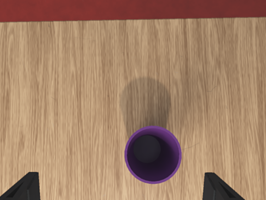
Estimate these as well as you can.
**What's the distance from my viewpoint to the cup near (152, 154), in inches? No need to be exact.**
It's about 18 inches away.

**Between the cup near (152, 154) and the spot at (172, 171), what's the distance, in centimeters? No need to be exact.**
It's about 11 centimeters.

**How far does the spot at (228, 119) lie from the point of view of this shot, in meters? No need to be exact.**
The camera is 0.48 meters from the spot at (228, 119).

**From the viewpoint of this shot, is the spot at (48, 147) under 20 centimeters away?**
Nope.

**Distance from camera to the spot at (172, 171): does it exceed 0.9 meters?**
Nope.

